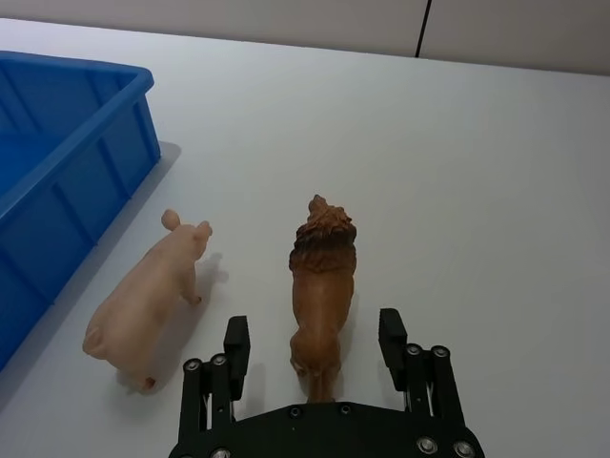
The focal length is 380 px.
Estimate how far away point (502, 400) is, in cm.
19.3
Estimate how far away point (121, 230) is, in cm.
26.8
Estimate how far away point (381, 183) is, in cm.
31.2
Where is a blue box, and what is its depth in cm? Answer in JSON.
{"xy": [80, 72], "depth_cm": 28.3}
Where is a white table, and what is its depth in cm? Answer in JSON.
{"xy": [495, 154], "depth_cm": 34.4}
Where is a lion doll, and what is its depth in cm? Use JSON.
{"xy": [321, 271], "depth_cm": 17.2}
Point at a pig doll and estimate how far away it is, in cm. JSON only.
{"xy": [148, 306], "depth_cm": 17.6}
